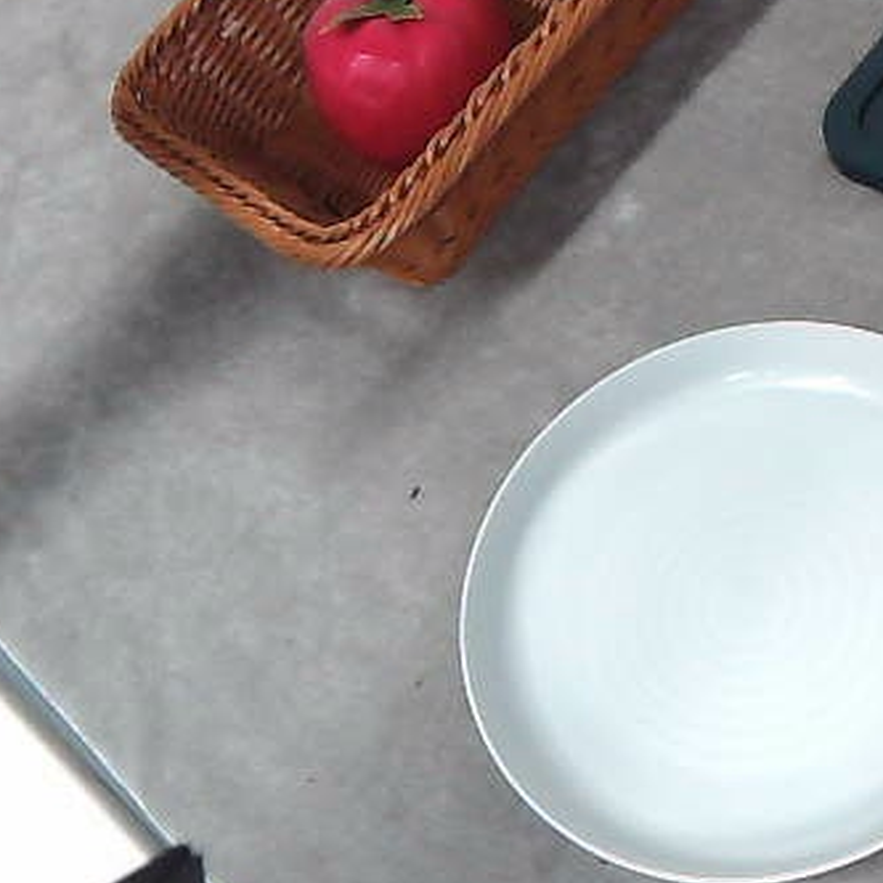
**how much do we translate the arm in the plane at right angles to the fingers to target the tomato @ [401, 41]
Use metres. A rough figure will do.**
0.06 m left and 0.10 m up

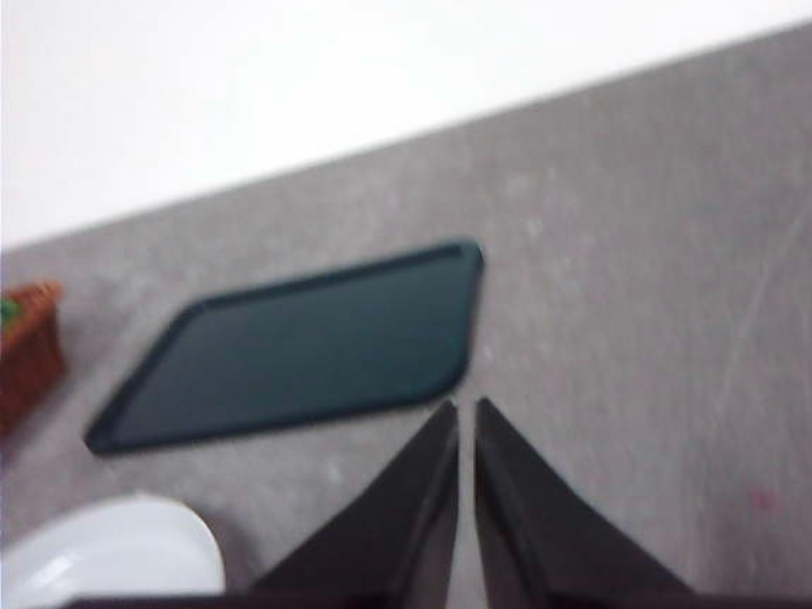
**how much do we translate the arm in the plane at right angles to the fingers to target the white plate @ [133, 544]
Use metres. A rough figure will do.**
0.17 m left and 0.18 m down

